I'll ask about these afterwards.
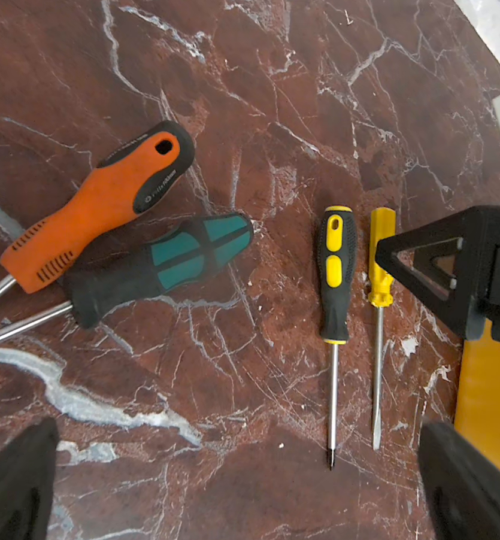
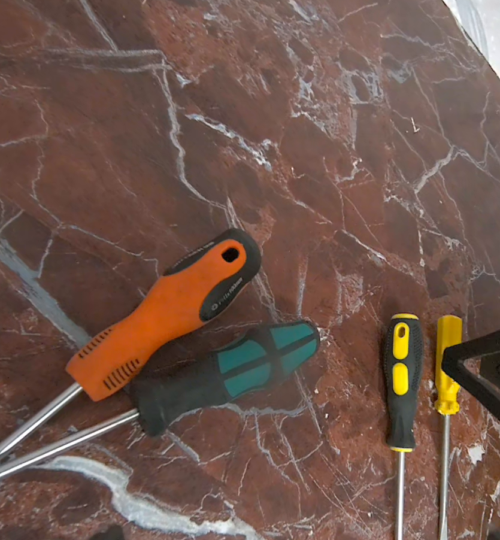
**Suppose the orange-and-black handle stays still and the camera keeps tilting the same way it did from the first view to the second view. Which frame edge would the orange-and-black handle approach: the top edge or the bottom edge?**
The bottom edge

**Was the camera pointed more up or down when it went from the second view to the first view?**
Down

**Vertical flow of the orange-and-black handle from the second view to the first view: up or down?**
Up

